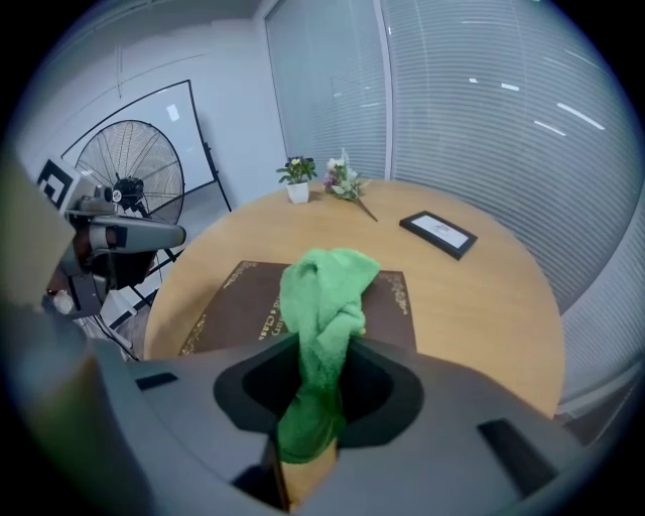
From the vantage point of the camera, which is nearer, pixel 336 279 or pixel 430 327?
pixel 336 279

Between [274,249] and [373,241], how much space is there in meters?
0.201

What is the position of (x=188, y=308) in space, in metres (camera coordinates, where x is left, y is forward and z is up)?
(0.234, 0.205, -0.084)

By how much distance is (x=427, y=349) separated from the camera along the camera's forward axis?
0.138 m

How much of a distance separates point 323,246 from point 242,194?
1416 millimetres

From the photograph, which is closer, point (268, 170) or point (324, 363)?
point (324, 363)

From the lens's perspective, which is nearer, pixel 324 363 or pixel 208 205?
pixel 324 363

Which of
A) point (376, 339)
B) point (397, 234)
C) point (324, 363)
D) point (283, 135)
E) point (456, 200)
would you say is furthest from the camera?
point (283, 135)

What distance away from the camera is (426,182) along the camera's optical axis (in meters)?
0.572

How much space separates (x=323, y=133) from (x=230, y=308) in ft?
3.734

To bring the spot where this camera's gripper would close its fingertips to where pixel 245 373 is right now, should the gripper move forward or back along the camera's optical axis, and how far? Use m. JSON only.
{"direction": "back", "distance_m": 0.056}

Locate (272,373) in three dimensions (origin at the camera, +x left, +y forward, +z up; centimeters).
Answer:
(2.7, 6.6, -5.9)

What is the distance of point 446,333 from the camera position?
0.146 meters

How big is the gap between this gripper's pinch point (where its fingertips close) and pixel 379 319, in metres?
0.060

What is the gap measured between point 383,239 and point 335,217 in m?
0.147

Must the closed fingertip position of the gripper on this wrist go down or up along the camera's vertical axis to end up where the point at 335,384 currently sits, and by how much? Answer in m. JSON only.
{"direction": "down", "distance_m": 0.030}

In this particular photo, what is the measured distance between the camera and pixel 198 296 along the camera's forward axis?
0.224 meters

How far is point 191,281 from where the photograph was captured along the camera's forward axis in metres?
0.255

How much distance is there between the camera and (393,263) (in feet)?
0.797

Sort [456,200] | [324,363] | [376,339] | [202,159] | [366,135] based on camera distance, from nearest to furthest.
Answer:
[324,363]
[376,339]
[456,200]
[366,135]
[202,159]

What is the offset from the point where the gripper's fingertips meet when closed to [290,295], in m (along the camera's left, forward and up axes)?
(0.019, 0.006, 0.026)

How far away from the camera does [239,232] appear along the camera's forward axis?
38.4 centimetres

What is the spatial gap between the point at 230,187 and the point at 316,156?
85.3cm

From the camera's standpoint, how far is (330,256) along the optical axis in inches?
4.49

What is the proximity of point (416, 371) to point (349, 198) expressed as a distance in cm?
48.4

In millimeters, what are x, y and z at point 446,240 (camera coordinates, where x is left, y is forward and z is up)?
(-248, 259, 40)

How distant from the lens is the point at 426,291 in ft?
0.637
